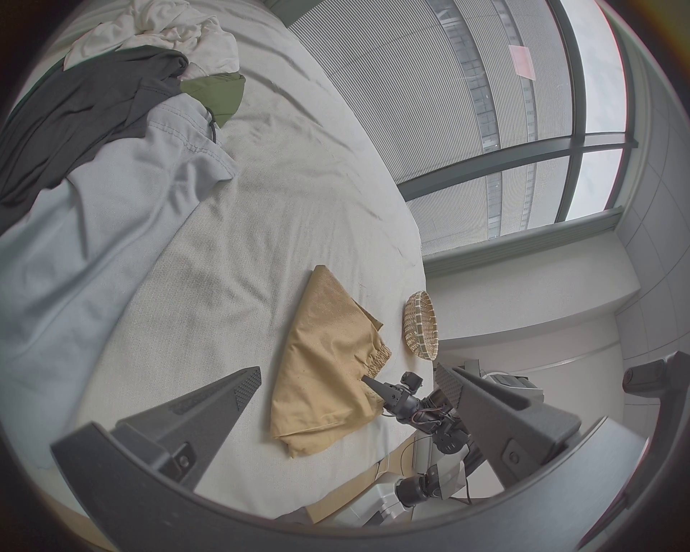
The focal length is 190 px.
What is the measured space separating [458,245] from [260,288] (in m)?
2.053

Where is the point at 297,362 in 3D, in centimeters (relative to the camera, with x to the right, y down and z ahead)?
(-5.8, 10.7, 21.5)

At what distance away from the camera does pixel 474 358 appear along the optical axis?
1917 millimetres

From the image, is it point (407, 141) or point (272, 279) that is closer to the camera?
point (272, 279)

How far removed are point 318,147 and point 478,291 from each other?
202.7 cm

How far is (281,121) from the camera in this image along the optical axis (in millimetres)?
302

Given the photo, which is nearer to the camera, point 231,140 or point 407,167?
point 231,140

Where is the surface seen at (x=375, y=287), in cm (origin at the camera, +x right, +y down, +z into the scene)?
(8.7, 3.0, 51.1)

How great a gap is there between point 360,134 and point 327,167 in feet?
1.733

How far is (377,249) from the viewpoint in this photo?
577 millimetres

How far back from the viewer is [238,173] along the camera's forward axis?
0.711 feet

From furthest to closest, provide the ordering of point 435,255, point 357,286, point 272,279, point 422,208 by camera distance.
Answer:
point 435,255
point 422,208
point 357,286
point 272,279

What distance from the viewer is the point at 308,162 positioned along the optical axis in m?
0.357

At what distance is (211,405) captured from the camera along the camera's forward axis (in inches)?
1.95

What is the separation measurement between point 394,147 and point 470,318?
173.0 cm

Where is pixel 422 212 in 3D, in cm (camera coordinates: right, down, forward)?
(66.9, -54.5, 146.8)

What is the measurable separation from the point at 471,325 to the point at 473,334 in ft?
0.333

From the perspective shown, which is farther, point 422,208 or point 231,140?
point 422,208

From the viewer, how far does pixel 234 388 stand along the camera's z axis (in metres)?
0.066

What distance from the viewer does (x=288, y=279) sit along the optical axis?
0.874ft

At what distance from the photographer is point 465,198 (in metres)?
1.278

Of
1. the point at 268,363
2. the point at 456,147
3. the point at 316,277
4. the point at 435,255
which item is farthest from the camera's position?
the point at 435,255

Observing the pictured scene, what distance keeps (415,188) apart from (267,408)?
1.515 metres
